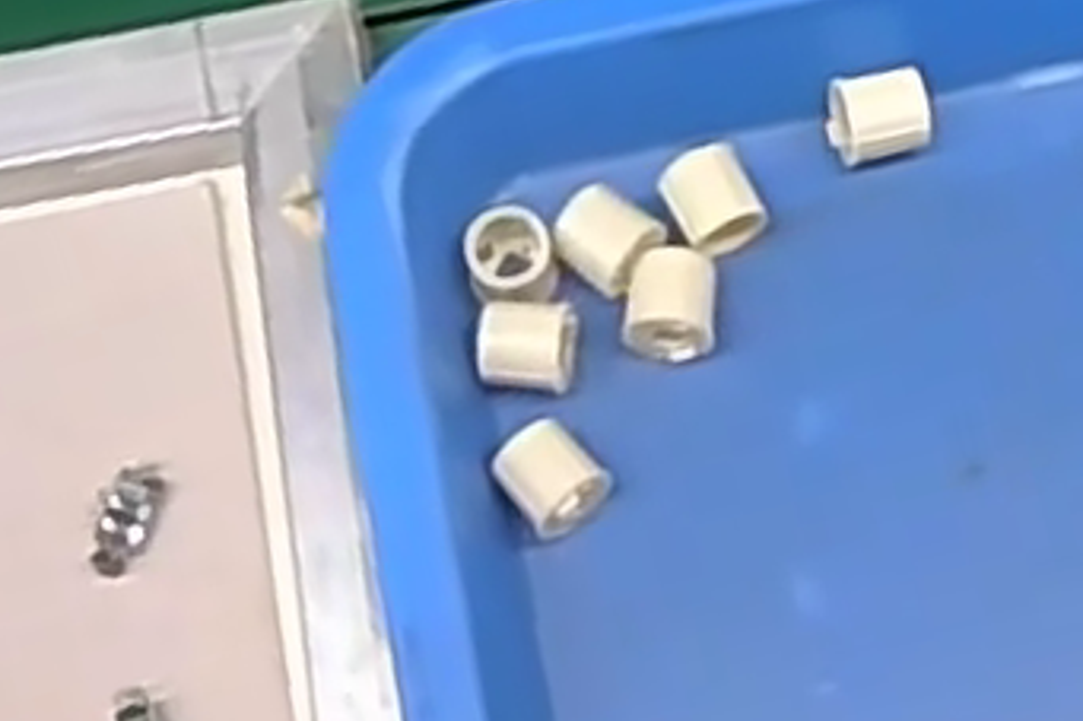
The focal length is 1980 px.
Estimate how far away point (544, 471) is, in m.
0.42
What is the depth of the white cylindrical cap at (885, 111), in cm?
44.9
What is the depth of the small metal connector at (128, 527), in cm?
43.7
